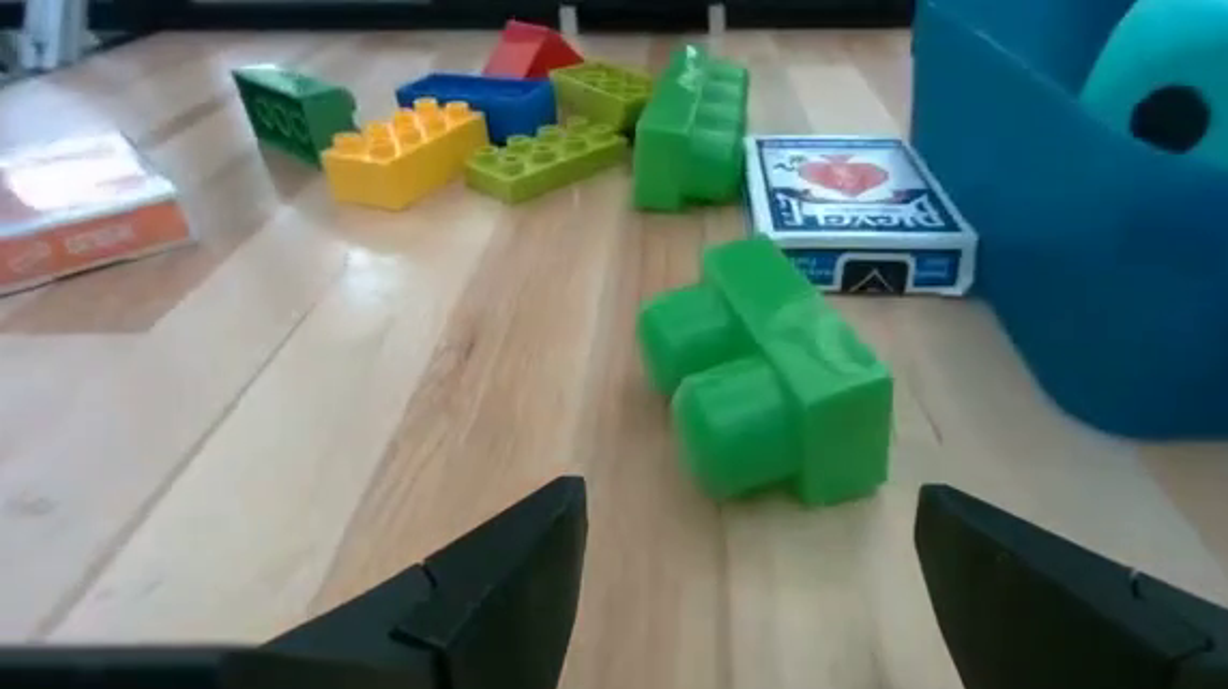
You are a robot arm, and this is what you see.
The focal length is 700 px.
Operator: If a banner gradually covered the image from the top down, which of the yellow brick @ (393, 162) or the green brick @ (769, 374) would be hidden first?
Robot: the yellow brick
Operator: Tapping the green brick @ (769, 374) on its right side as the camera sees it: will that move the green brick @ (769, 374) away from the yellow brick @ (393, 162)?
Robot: no
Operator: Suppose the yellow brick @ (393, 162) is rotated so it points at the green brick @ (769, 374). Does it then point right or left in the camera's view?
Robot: right
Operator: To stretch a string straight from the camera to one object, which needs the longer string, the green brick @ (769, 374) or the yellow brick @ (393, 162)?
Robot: the yellow brick
